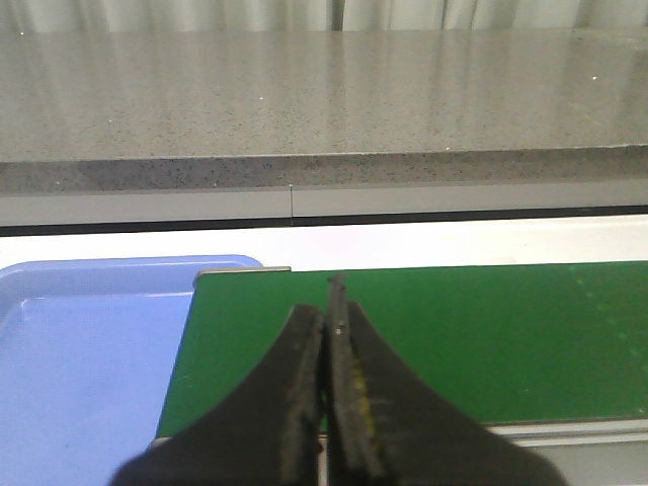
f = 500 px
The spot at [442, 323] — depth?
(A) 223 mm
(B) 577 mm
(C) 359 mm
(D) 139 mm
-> C
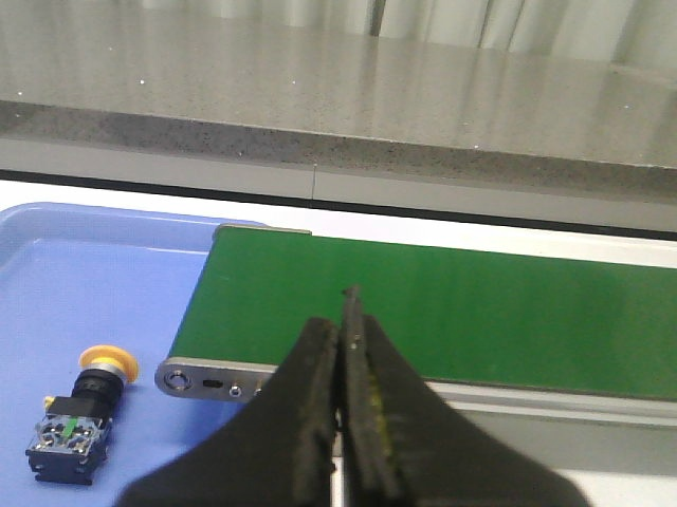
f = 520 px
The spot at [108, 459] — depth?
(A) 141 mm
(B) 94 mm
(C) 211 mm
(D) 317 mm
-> D
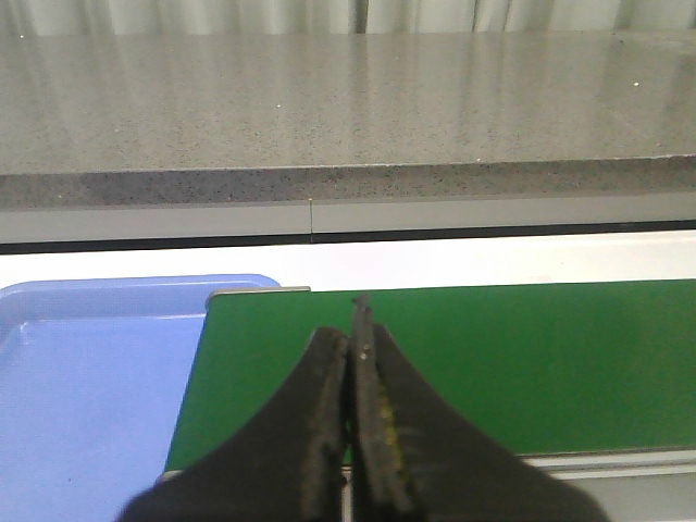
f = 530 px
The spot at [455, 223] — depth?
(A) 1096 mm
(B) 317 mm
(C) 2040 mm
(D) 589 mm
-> D
